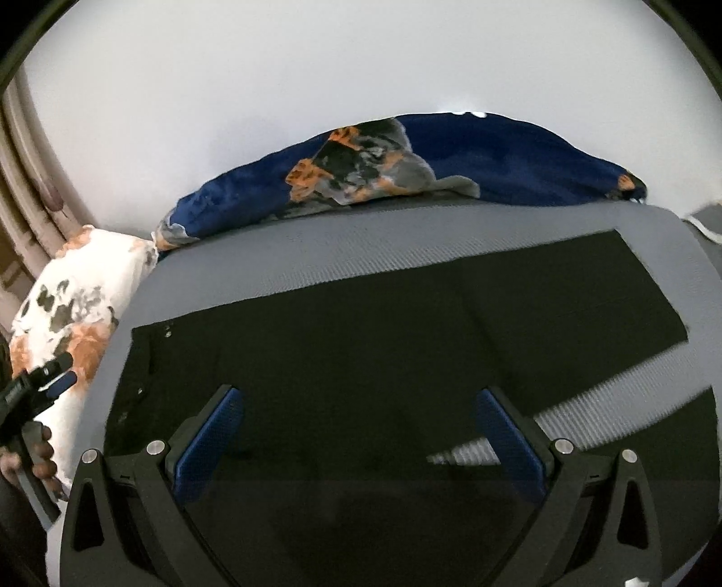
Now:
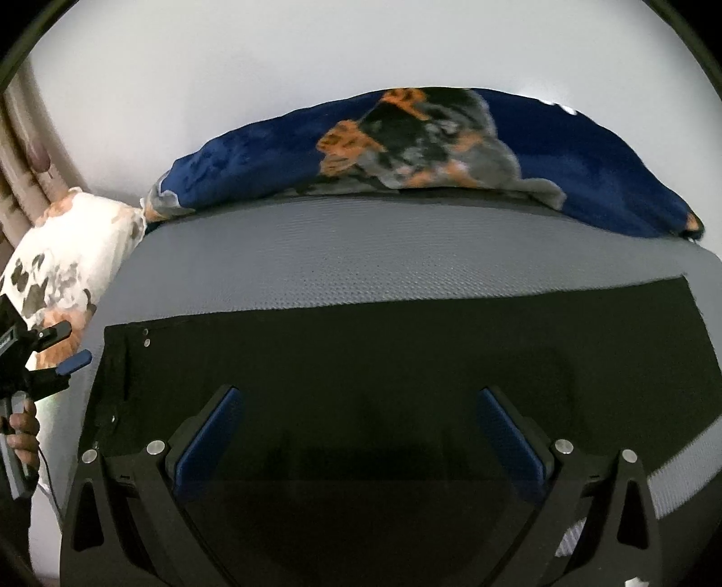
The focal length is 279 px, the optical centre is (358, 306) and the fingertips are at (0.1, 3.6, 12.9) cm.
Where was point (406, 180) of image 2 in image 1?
[352, 197]
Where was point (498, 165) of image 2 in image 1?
[417, 173]
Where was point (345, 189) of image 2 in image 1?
[311, 210]
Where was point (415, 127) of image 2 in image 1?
[353, 156]
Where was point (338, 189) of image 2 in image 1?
[305, 211]
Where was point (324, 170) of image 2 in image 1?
[293, 197]
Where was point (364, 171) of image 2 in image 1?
[322, 195]
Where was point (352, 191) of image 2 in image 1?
[316, 211]
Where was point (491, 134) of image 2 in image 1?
[408, 151]
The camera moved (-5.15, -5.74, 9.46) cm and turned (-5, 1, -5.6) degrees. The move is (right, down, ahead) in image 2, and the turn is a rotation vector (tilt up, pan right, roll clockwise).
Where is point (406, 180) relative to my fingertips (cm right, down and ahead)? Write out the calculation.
In image 1: (352, 197)
Lens distortion: too large to triangulate
Estimated depth ≈ 28.8 cm
Right of the camera ≈ 5.4 cm
Down from the camera ≈ -14.1 cm
Offset = (right, down, depth) − fingertips = (5.4, -14.1, 28.8) − (0.1, 3.6, 12.9) = (5.3, -17.7, 15.9) cm
Would the fingertips close on that exact spot? no
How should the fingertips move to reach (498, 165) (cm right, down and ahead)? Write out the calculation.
In image 1: (417, 173)
Lens distortion: too large to triangulate
Estimated depth ≈ 23.5 cm
Right of the camera ≈ 14.5 cm
Down from the camera ≈ -14.5 cm
Offset = (right, down, depth) − fingertips = (14.5, -14.5, 23.5) − (0.1, 3.6, 12.9) = (14.4, -18.1, 10.6) cm
Would the fingertips close on that exact spot? no
